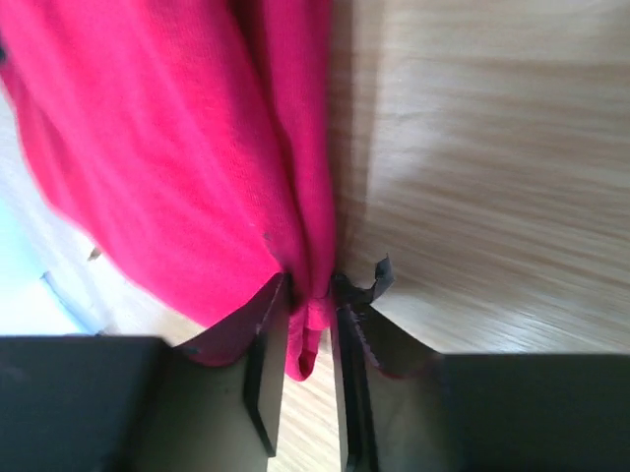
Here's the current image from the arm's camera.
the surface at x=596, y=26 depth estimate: 66 mm
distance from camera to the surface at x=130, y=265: 215 mm
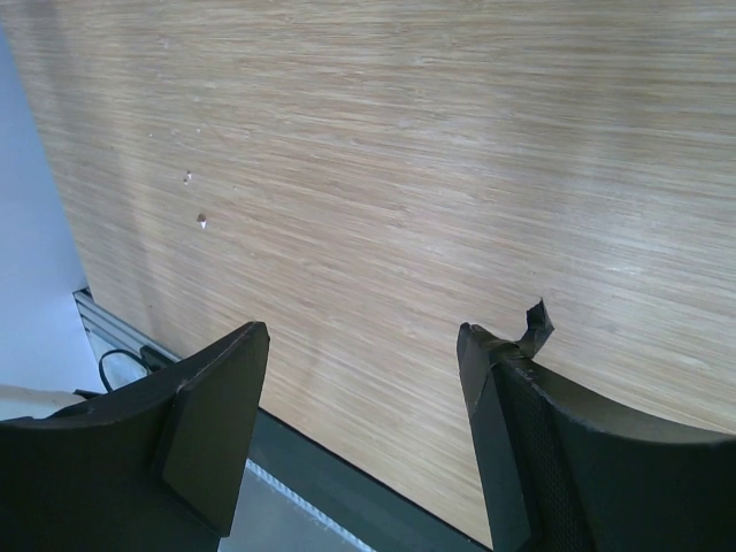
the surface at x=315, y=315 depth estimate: 398 mm
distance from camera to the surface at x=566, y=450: 70 mm
